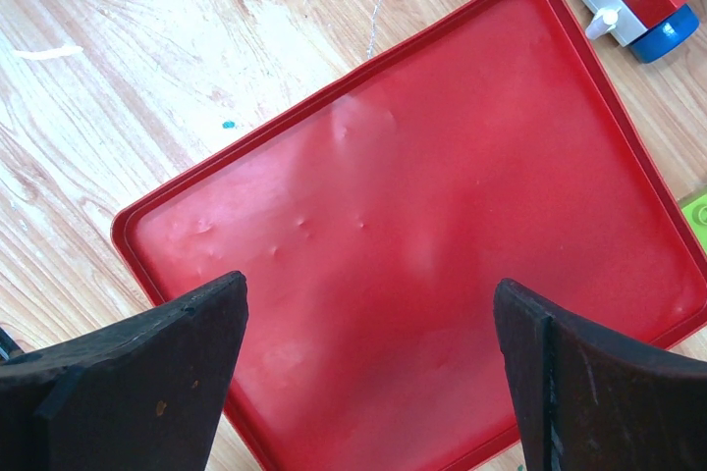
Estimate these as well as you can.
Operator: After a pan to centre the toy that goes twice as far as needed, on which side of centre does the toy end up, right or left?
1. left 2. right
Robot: 1
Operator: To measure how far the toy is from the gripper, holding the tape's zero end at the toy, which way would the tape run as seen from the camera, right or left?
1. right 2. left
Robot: 2
